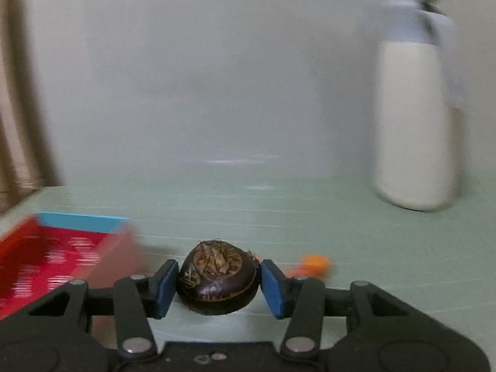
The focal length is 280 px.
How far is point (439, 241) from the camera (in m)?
0.235
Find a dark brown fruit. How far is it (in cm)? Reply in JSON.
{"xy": [219, 275], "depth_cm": 11.6}
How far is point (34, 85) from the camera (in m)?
0.551
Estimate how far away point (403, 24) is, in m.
0.218
